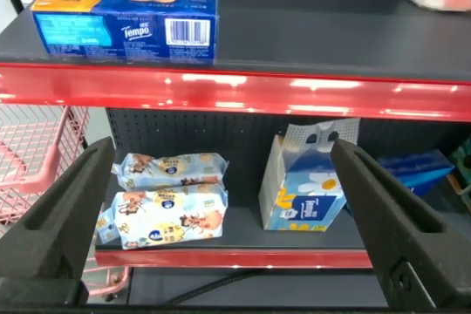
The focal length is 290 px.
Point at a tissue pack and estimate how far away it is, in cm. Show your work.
Position in the image: (119, 30)
Opposite edges: (38, 31), (215, 31)
Size in pixels = 215 - 38 = 177 px
True size ~ 16.1 cm
Depth = focal length * true size / size in pixels = 290 * 16.1 / 177 = 26.4 cm
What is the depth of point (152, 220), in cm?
54.0
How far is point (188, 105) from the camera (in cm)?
28.9
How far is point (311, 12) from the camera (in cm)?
38.1
